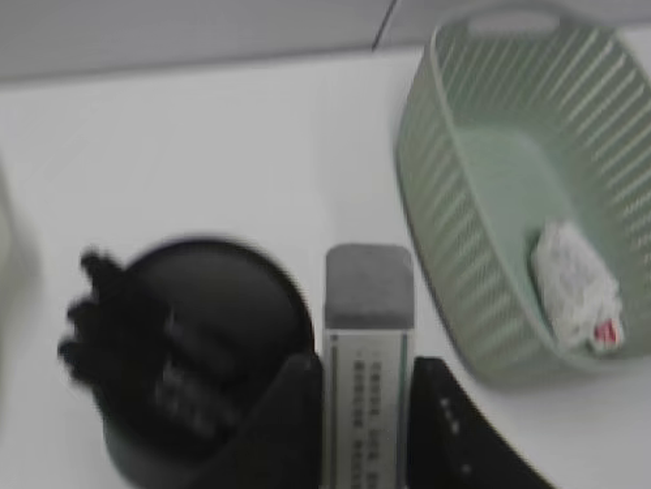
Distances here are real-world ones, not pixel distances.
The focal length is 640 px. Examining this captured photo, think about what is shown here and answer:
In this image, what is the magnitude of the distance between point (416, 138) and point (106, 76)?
0.19 metres

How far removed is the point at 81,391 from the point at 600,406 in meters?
0.29

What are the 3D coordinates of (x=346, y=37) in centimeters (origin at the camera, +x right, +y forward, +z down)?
(1.5, 44.6, -14.5)

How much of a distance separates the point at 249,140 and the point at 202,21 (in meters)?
0.07

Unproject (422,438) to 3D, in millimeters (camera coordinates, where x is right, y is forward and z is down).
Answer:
(15, 99, 30)

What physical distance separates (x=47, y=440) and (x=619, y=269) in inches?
13.81

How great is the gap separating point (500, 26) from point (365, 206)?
14.0 cm

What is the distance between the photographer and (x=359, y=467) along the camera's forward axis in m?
0.12

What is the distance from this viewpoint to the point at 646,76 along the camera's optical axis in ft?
1.29

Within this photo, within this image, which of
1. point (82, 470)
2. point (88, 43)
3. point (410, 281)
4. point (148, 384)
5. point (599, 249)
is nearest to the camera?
point (410, 281)

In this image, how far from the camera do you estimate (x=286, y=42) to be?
0.43m

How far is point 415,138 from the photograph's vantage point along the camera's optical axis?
0.38 m

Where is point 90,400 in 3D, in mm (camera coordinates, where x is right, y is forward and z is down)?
(-112, 316, 75)

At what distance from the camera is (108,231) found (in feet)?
1.16

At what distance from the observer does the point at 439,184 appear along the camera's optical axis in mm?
351

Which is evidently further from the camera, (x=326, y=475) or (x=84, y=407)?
(x=84, y=407)

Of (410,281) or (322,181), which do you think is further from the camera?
(322,181)

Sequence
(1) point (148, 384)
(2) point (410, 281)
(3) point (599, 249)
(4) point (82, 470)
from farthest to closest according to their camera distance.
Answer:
(3) point (599, 249) > (4) point (82, 470) > (1) point (148, 384) > (2) point (410, 281)

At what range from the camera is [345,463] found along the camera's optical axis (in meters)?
0.12

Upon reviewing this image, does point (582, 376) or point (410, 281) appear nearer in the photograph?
point (410, 281)

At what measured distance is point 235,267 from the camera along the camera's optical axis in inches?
10.46

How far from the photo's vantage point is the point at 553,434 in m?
0.37

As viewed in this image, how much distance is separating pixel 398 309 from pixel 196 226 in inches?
10.94
